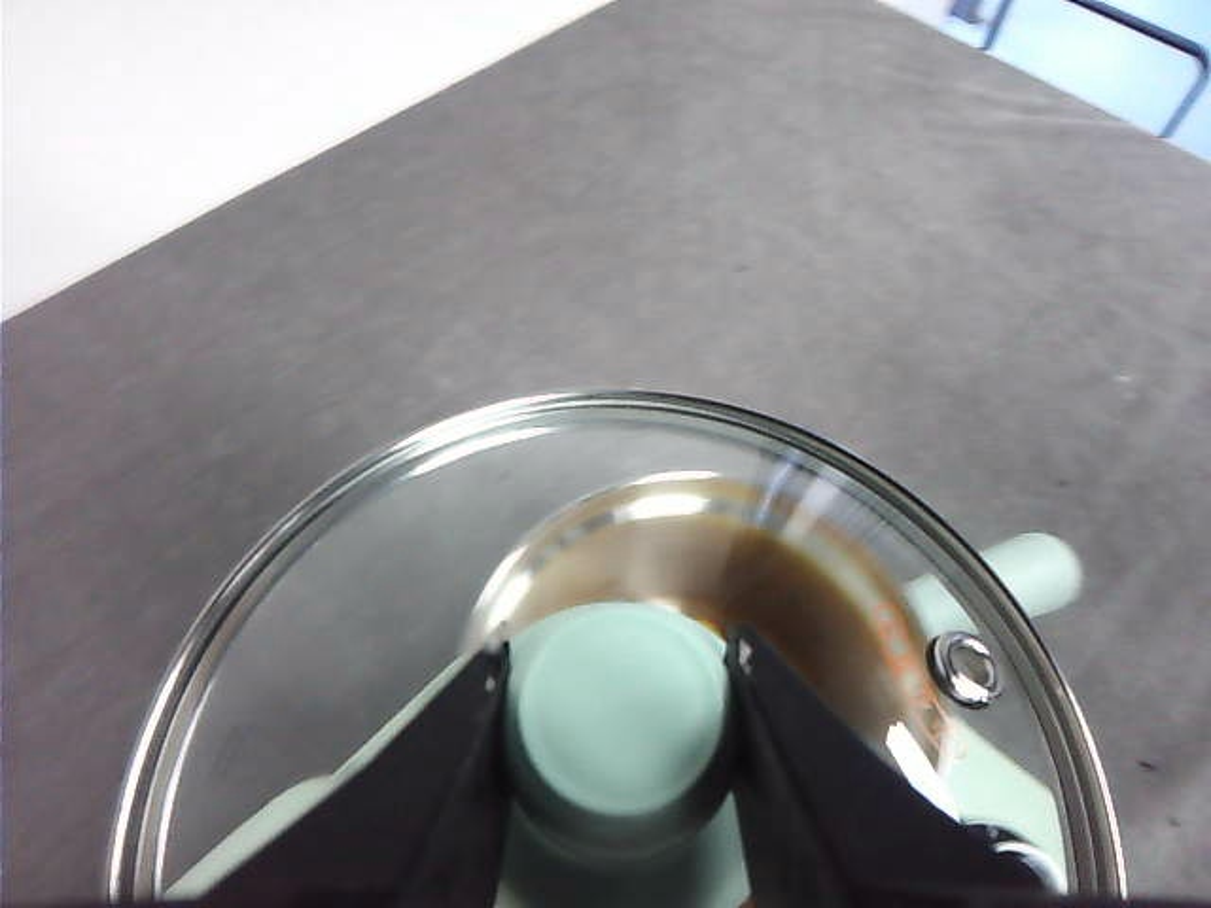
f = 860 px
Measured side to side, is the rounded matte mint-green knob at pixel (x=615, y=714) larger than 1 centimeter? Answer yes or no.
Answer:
Yes
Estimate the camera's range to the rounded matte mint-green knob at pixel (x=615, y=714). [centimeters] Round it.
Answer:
10 centimeters
